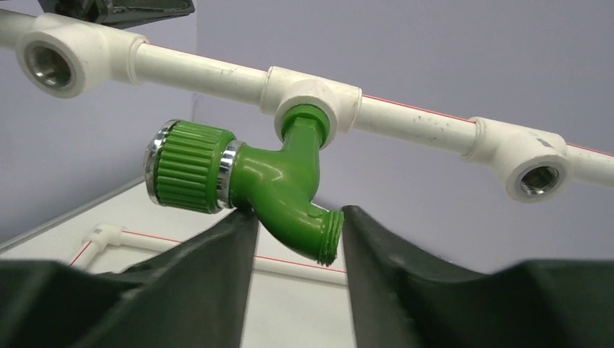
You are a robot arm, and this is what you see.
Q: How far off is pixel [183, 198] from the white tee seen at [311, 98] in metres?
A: ~0.090 m
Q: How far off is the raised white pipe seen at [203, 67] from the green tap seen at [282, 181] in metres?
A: ~0.120 m
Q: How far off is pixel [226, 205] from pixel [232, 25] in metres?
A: ~0.655 m
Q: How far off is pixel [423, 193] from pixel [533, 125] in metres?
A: ~0.223 m
